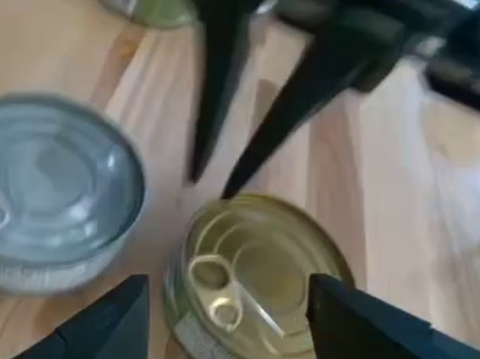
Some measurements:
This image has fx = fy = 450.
> if the hand moves 0.2 meters straight ahead, does it still fall short of the gold-lidded can located at (260,277)
Answer yes or no.
No
> What's the horizontal offset of the gold-lidded can located at (260,277) from the tool tip in this view (metres)? Round it. Just the number. Use signs: + is right.
0.02
